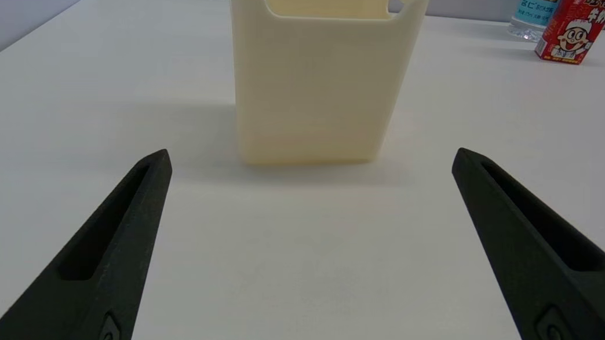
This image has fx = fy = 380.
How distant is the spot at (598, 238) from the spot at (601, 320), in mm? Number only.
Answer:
235
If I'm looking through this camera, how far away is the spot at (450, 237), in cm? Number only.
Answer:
24
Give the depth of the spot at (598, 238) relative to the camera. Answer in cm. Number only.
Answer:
25
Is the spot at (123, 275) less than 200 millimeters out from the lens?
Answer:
yep
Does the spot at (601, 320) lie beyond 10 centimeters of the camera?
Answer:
nope
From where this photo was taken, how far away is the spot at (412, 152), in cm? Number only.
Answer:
31
